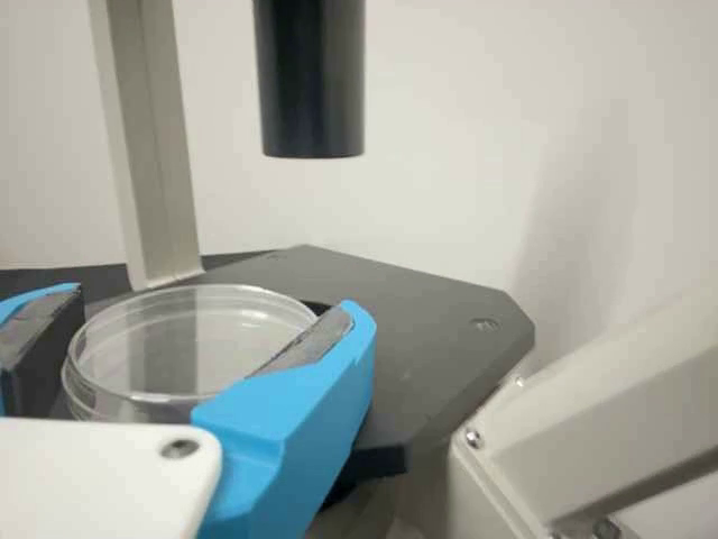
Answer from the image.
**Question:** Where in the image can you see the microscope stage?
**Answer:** (427, 325)

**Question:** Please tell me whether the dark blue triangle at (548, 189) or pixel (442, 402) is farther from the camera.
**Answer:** I can't find the dark blue triangle in this picture.

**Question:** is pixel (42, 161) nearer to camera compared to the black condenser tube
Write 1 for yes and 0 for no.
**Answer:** 0

